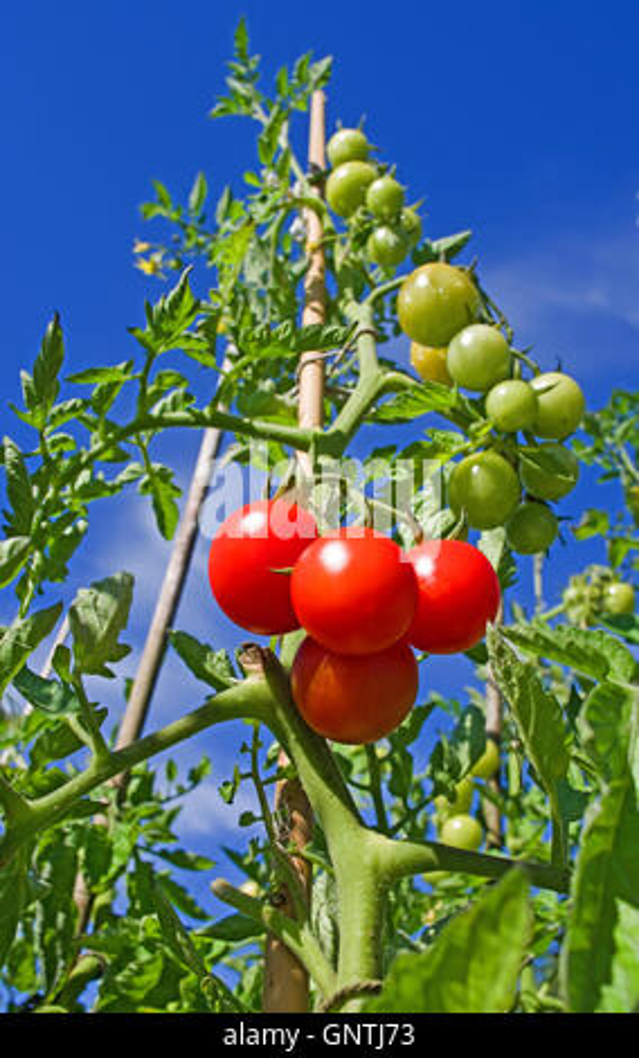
1. Give your best guess for how wide the green tomato located at x=437, y=302 is. Answer in millimeters.
48
2. Give your best guess for how wide the cluster of red tomatoes located at x=349, y=608 is. Answer in millimeters.
118
3. How far is it from the cluster of red tomatoes located at x=349, y=608 over to the cluster of green tomatoes located at x=466, y=363? Answer in millimeters.
229
